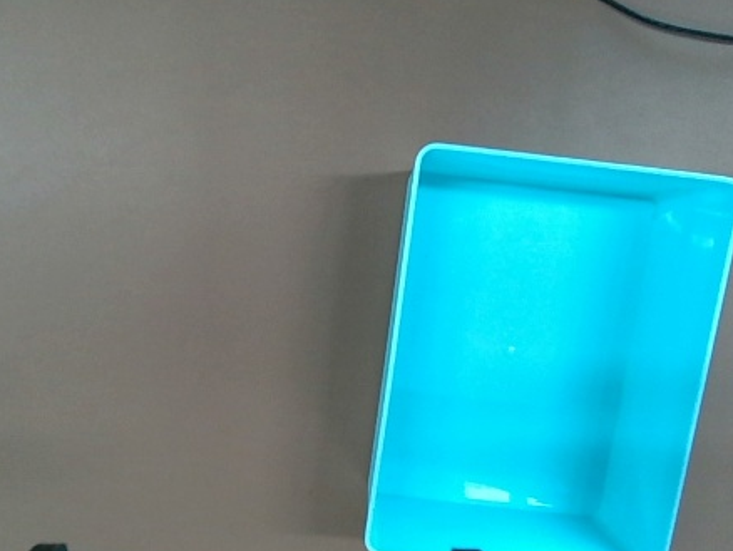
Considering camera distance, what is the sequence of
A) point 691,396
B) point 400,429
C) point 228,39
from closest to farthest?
point 691,396, point 228,39, point 400,429

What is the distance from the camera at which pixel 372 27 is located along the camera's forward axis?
1.850 feet

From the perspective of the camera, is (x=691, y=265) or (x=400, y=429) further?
(x=400, y=429)

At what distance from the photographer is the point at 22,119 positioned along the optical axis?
0.547 m

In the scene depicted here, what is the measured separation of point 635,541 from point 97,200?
54.5 cm

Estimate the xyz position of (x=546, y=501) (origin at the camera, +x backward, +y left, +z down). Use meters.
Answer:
(-0.608, -0.169, 0.213)

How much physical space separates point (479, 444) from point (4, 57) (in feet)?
1.778

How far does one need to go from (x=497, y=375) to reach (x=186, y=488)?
0.307m

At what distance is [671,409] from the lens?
0.530 m

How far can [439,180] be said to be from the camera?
577 millimetres

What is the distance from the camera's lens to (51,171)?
0.552 metres

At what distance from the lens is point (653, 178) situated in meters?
0.496

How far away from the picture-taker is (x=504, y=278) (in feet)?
1.932

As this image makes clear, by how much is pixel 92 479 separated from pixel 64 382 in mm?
97

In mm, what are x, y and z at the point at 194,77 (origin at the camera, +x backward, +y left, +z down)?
(-556, 147, -168)

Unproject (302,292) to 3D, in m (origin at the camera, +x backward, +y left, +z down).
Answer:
(-0.577, 0.058, 0.015)

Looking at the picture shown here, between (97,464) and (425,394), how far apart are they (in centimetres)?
31.3

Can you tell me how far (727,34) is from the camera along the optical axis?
1.921 feet

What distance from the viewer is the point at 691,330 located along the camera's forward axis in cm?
52.2

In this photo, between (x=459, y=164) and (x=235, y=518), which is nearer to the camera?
(x=459, y=164)

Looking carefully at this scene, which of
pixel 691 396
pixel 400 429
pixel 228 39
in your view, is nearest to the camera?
pixel 691 396

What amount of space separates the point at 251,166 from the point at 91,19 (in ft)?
0.599

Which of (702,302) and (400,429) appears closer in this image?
(702,302)
